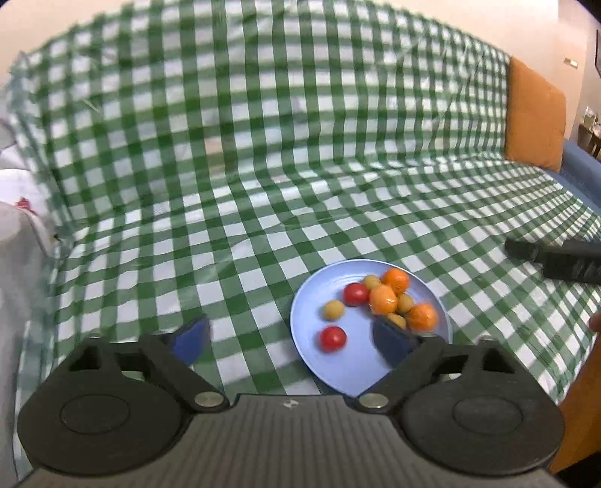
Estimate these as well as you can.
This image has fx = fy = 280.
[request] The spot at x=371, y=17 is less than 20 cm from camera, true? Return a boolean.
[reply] false
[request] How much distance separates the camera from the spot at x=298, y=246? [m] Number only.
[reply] 0.423
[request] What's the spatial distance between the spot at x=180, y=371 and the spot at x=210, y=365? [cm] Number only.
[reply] 24.5
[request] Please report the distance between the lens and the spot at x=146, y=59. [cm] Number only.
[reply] 36.5
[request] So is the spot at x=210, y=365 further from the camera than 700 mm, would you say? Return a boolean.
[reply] false
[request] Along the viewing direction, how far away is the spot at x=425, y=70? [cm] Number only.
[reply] 56.2
